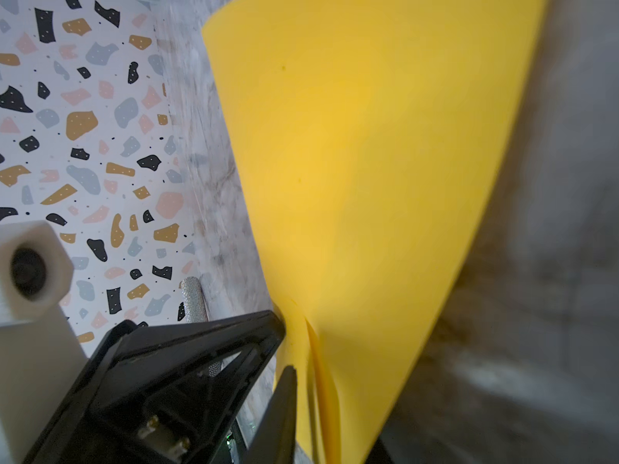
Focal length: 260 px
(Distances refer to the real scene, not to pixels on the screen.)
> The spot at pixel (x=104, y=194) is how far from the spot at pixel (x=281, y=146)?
62.6 cm
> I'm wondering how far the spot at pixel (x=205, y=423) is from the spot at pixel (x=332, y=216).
13.1 cm
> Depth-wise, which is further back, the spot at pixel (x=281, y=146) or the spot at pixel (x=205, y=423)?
the spot at pixel (x=205, y=423)
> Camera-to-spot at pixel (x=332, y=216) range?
6.7 cm
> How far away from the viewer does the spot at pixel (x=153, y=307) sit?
60.8 cm
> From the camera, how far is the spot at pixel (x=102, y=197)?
54.5 cm
